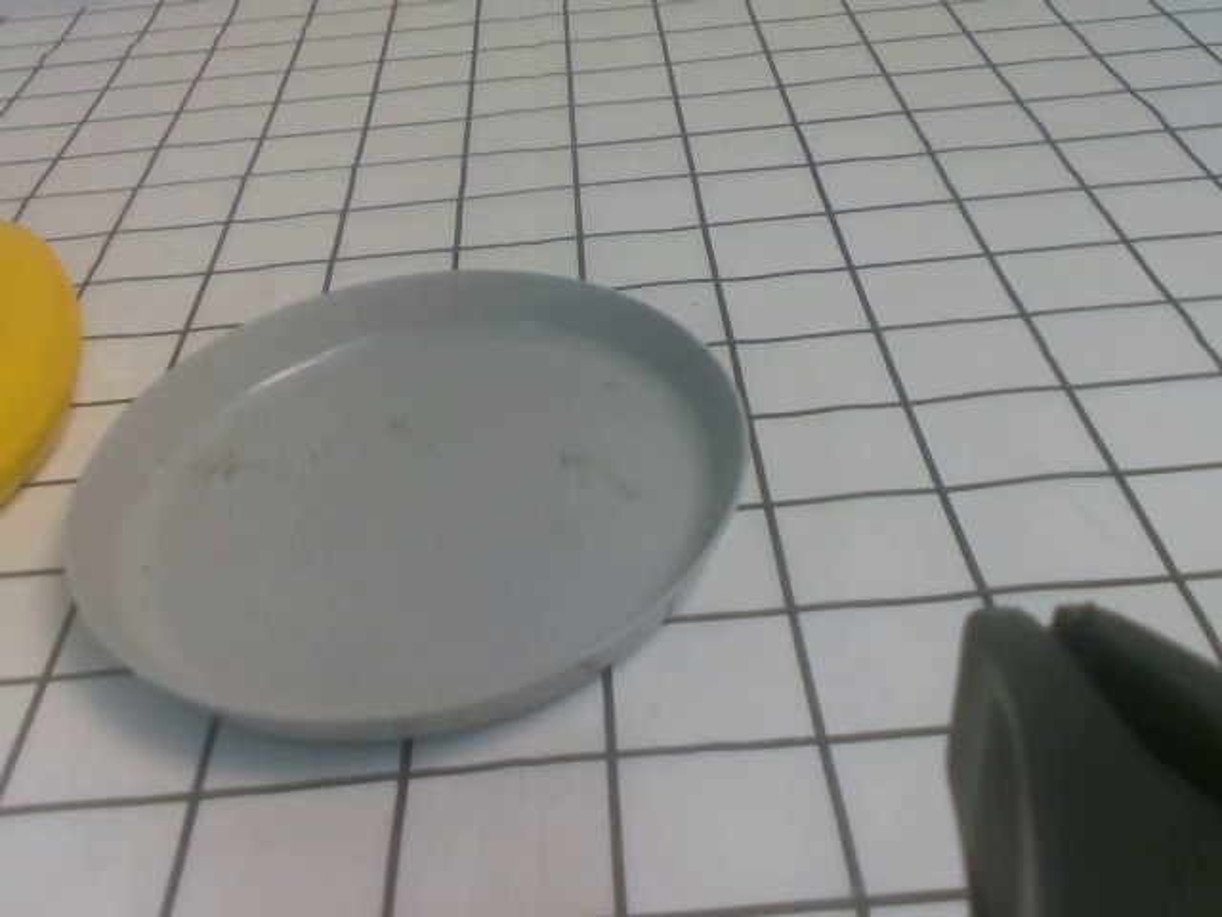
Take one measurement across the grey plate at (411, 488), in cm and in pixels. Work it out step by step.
True span ~ 18.4 cm
Opposite edges: (66, 549), (746, 464)
Apparent span = sqrt((746 - 66)**2 + (549 - 464)**2) = 685 px
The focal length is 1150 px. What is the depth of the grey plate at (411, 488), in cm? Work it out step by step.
Distance = focal length * true span / apparent span = 1150 * 18.4 / 685 = 30.9 cm
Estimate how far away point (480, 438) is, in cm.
35.3
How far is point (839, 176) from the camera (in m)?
0.460
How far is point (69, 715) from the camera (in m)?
0.292
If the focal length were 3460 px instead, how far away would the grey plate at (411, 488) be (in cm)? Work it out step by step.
Distance = focal length * true span / apparent span = 3460 * 18.4 / 685 = 92.9 cm
